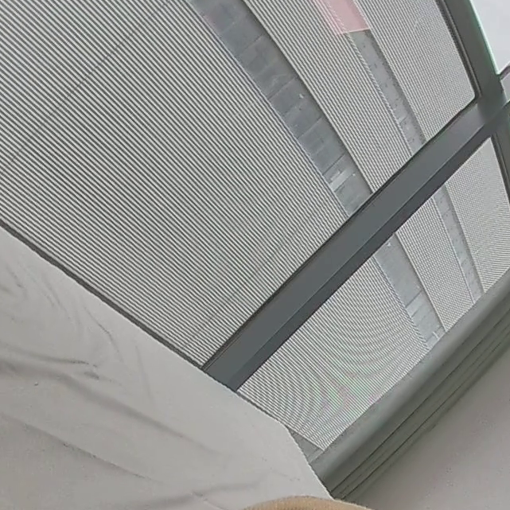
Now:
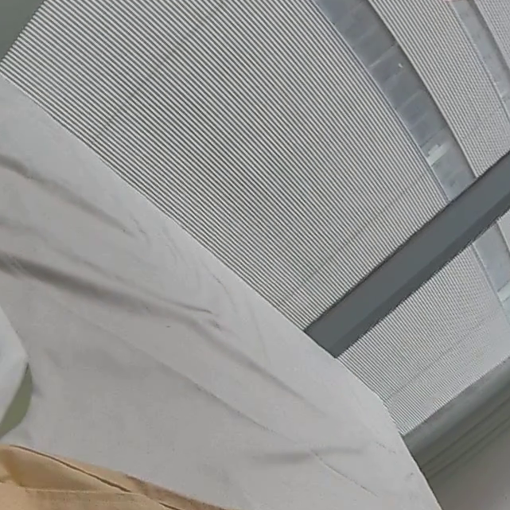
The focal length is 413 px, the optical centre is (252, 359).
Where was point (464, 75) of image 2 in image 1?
[349, 99]
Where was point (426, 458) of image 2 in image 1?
[351, 468]
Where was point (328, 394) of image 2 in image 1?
[219, 429]
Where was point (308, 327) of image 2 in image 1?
[212, 355]
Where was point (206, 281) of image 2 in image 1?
[93, 324]
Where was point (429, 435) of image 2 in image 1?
[348, 447]
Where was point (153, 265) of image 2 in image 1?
[30, 316]
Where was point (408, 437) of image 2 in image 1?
[326, 452]
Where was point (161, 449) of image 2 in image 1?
[21, 508]
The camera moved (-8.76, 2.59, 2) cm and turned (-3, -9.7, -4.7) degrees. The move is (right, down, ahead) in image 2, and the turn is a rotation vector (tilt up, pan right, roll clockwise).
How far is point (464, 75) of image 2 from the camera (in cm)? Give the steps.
Match in image 1: (349, 99)
Lens distortion: too large to triangulate
Depth by eye: about 106.4 cm
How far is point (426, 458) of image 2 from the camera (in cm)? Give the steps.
Match in image 1: (351, 468)
Lens distortion: too large to triangulate
Depth by eye: about 185.8 cm
